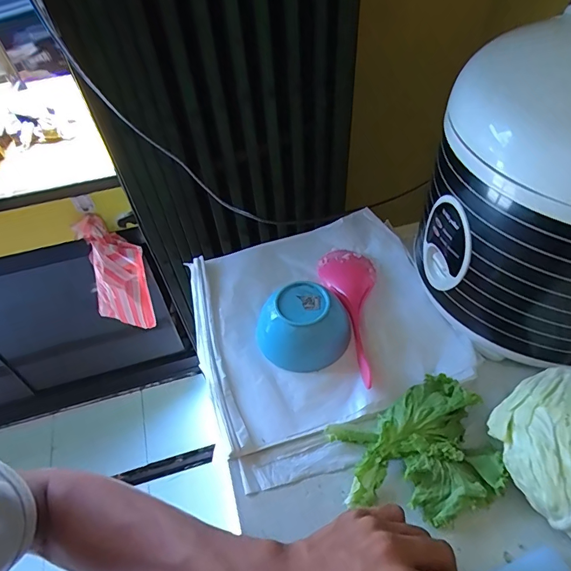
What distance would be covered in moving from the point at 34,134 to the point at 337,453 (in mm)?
1027

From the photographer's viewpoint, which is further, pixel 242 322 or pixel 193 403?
pixel 193 403

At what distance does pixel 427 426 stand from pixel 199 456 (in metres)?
1.198

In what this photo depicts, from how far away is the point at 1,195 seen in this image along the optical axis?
874mm

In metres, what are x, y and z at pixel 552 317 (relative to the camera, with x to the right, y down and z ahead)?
(0.224, 0.026, 0.351)

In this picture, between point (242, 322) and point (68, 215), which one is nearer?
point (242, 322)

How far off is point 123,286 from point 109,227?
0.161 metres

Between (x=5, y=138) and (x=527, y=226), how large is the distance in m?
1.105

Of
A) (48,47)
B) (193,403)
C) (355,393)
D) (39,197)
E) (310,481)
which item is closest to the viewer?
(310,481)

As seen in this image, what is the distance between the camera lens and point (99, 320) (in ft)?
5.433

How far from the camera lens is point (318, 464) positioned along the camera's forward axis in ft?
1.227

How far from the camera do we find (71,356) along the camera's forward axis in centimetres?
173.0

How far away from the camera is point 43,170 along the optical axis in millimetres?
909

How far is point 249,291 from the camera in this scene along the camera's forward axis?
49.9 centimetres

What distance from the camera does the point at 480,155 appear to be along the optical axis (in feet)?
1.099

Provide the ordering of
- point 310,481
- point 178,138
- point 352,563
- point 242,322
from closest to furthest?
point 352,563, point 310,481, point 242,322, point 178,138

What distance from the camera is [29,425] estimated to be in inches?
56.91

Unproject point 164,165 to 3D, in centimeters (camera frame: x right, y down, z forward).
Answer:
(-16.0, -15.8, 55.2)

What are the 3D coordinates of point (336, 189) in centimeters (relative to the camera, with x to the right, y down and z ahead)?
(8.2, -15.4, 66.8)

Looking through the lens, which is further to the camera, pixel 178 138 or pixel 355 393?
pixel 178 138

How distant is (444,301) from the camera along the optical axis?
41.9 centimetres

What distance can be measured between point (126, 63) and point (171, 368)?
3.804 feet

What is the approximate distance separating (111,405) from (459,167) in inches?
59.00
